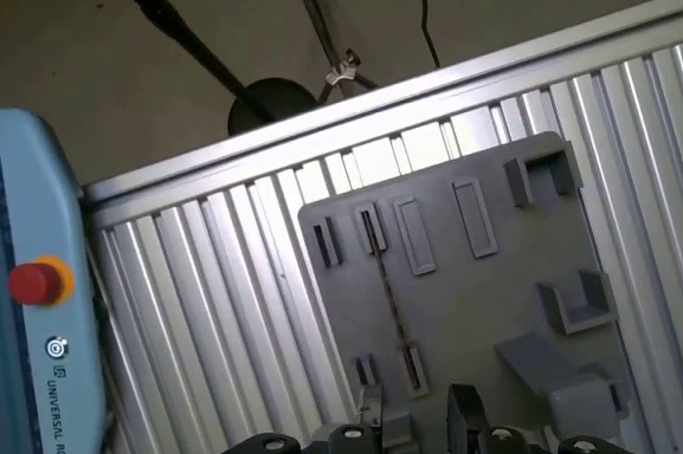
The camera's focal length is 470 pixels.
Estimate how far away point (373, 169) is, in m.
0.360
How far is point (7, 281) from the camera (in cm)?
31.2
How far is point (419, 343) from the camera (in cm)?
35.9
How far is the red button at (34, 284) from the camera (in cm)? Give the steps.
Actual span ≈ 2.8 cm
Opposite edges: (34, 263), (34, 304)
Apparent span = 304 - 263 = 41 px
Distance = focal length × actual span / apparent span = 470 × 2.8 / 41 = 32.1 cm
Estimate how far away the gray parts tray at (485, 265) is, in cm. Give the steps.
Actual span ≈ 20.0 cm
Opposite edges: (339, 351), (605, 275)
Apparent span = √((605 - 339)² + (351 - 275)²) = 277 px
Distance = focal length × actual span / apparent span = 470 × 20.0 / 277 = 33.9 cm
